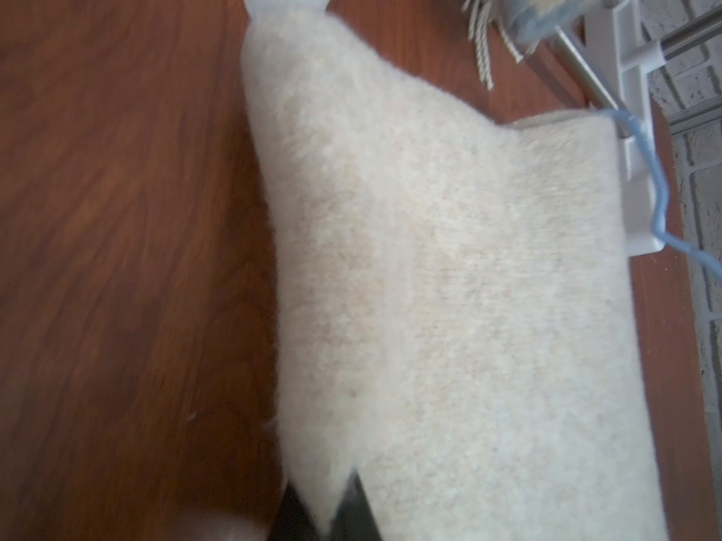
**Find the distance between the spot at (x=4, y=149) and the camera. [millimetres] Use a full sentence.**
The spot at (x=4, y=149) appears at a camera distance of 75 millimetres.

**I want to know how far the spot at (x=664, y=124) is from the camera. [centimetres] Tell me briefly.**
The depth of the spot at (x=664, y=124) is 60.9 centimetres.

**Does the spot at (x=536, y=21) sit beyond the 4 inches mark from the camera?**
yes

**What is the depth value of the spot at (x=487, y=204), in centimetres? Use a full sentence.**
From the lens, the spot at (x=487, y=204) is about 14.8 centimetres away.

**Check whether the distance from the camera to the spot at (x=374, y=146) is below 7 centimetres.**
no

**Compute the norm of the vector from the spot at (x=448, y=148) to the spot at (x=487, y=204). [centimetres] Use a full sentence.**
The actual distance between the spot at (x=448, y=148) and the spot at (x=487, y=204) is close to 3.1 centimetres.

